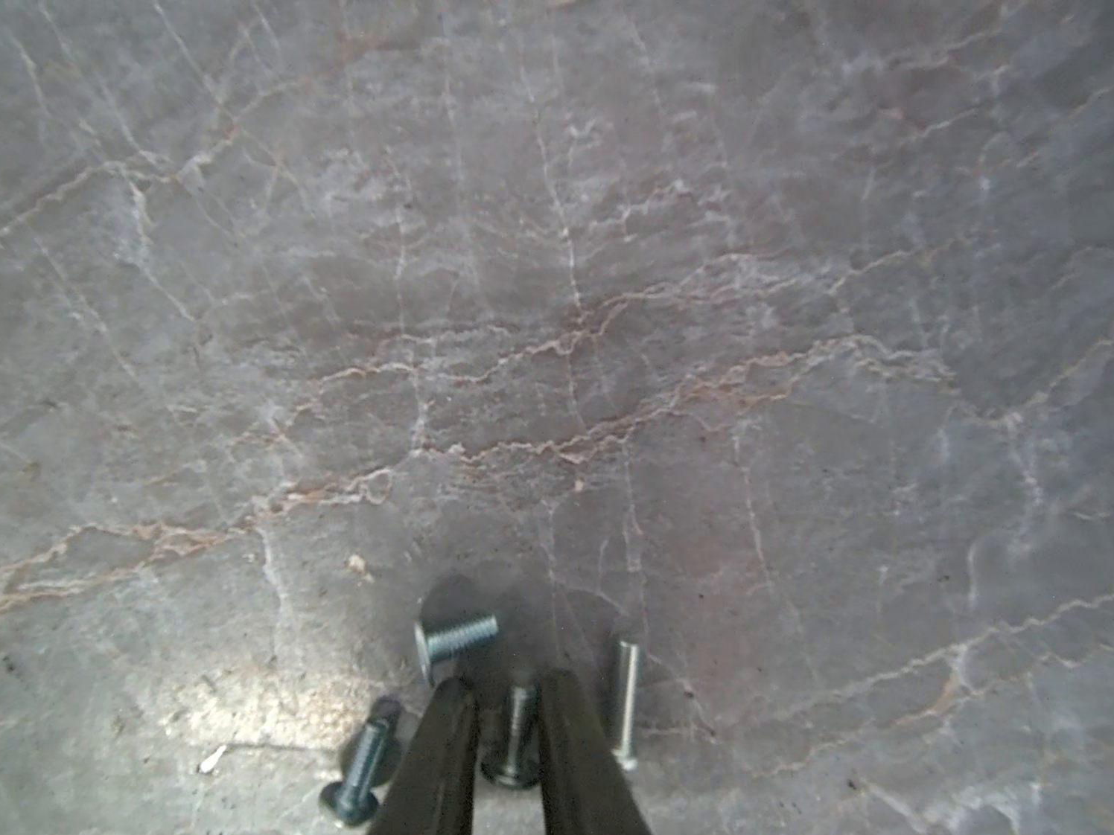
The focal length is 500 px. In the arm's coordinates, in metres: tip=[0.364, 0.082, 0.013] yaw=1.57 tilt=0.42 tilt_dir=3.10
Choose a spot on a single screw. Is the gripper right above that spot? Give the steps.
Single screw: pixel (512, 734)
Where the gripper would land: (511, 703)
Gap right in the picture ~ 0.000 m
Gap up in the picture ~ 0.006 m (measured in the arm's xy plane; from this camera angle, the point appears below the landing spot)
Picture right, in the arm's axes = (cos(yaw), sin(yaw)) = (cos(1.57), sin(1.57)) = (0.001, 1.000)
Picture up, in the arm's axes = (-sin(yaw), cos(yaw)) = (-1.000, 0.001)
Move = gap right * picture right + gap up * picture up = 0.000 * (0.001, 1.000) + 0.006 * (-1.000, 0.001) = (-0.006, 0.000) m
New position = tip + move = (0.364, 0.082) + (-0.006, 0.000) = (0.358, 0.082) m
Distance to move = sqrt((-0.006)**2 + 0.000**2) = 0.006 m
Lined up (within 0.02 m)? 0.006 < 0.02, so yes
